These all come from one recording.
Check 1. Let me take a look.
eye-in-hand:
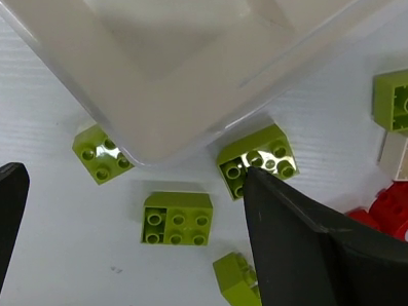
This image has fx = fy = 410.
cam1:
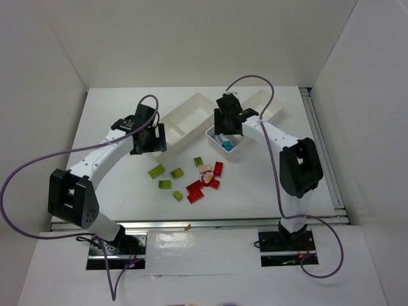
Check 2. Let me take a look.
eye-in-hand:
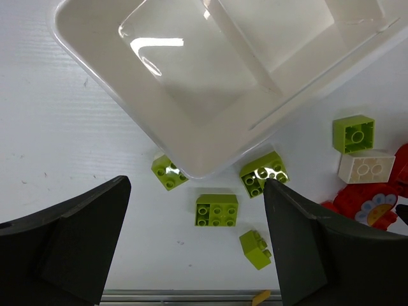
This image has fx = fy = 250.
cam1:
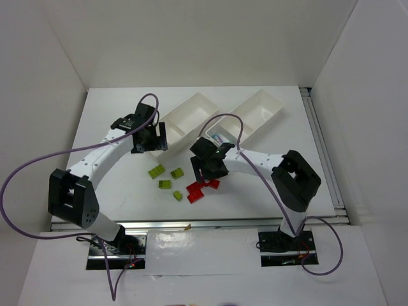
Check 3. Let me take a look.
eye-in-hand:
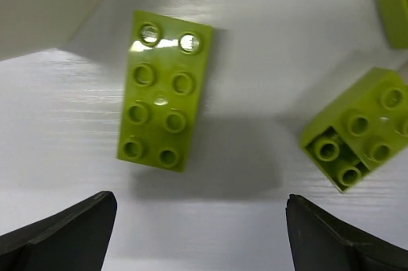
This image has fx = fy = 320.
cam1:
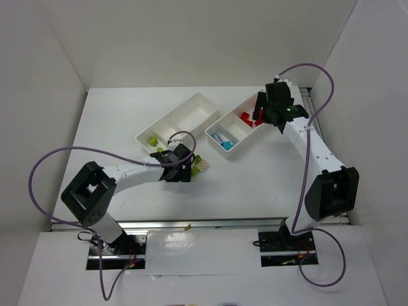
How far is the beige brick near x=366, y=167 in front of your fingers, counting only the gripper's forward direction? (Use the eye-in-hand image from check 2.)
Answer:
Counting only the direction the gripper points, the beige brick near x=366, y=167 is ahead of the jaw tips by 7.9 cm.
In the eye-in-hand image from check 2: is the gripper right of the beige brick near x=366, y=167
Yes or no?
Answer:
no
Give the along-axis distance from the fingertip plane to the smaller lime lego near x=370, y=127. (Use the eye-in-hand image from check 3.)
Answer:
Along the gripper's pointing direction, the smaller lime lego near x=370, y=127 lies ahead of the fingertips by 1.2 cm.
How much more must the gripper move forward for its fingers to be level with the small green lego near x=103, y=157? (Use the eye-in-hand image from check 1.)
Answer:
Moving straight along its axis, the tool tip reaches the level of the small green lego near x=103, y=157 after 6.4 cm.
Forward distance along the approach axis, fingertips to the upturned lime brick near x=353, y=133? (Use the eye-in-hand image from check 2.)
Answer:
Ignoring sideways offset, the upturned lime brick near x=353, y=133 is ahead of the fingertips along the approach axis by 9.6 cm.
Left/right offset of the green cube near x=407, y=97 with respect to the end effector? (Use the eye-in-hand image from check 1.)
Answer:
Measured left/right from the fingertips, the green cube near x=407, y=97 sits 16.4 cm to the right.
